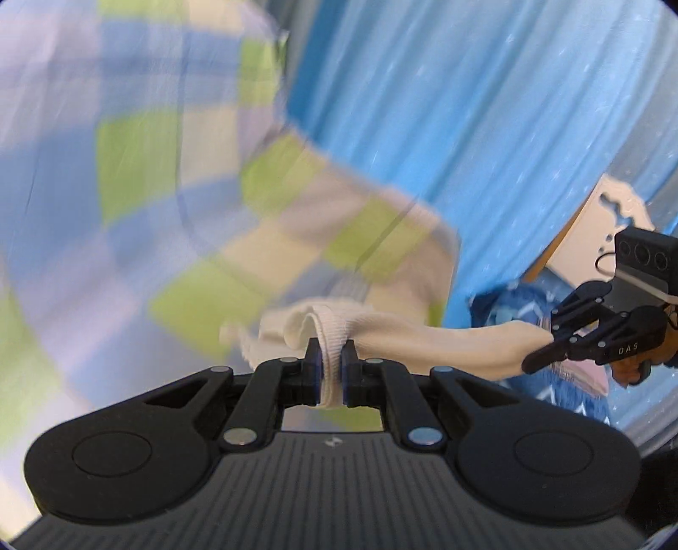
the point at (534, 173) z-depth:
26 in
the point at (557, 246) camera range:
31 in
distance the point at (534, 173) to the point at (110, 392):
37 in
